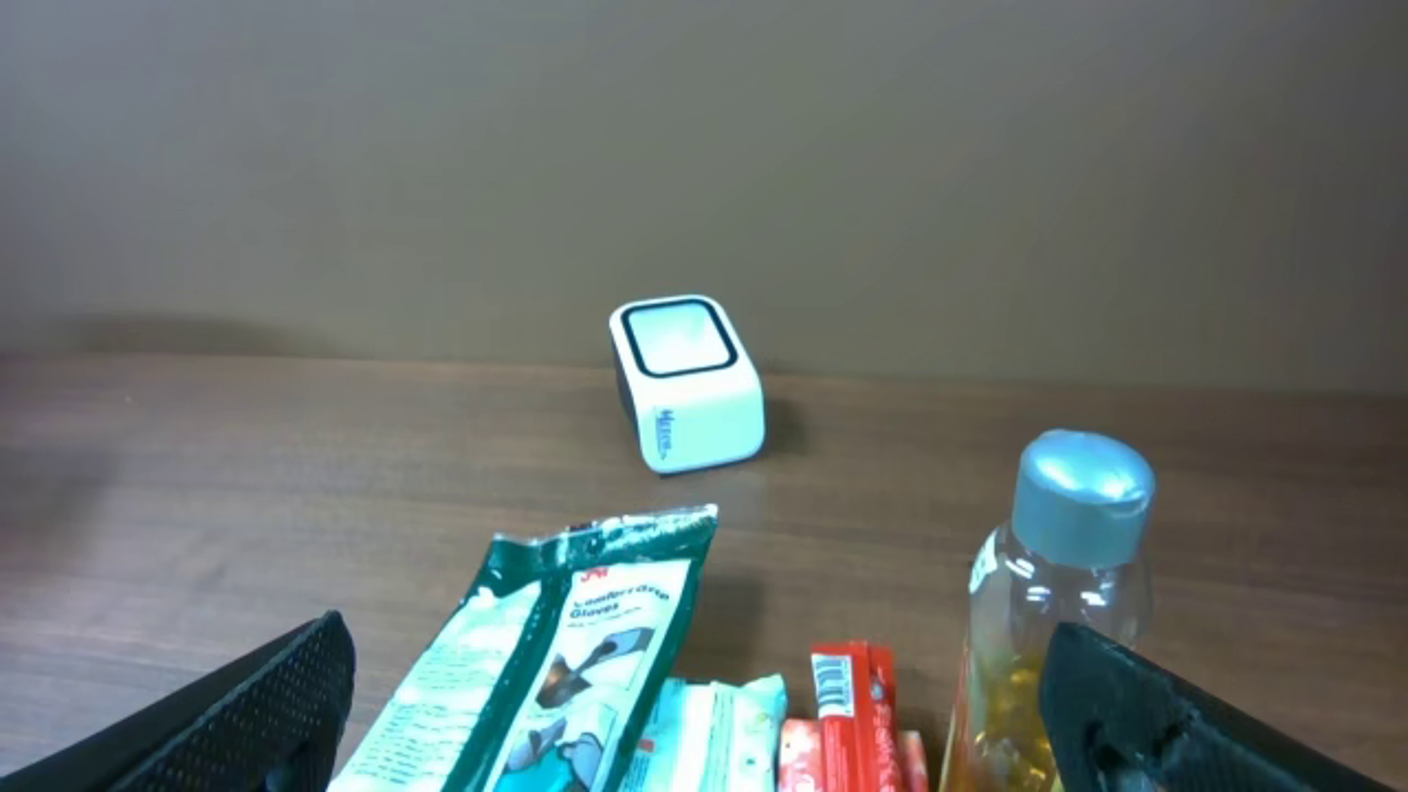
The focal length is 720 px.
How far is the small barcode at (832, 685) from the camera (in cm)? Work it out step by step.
Real span ~ 2.4 cm
Endpoints: (830, 657), (835, 716)
Span in the image = sqrt((835 - 830)**2 + (716 - 657)**2) = 59 px
Depth = focal length * real span / span in the image = 720 * 2.4 / 59 = 29.3 cm
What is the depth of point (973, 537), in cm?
41.1
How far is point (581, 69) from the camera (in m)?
0.554
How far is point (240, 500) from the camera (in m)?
0.485
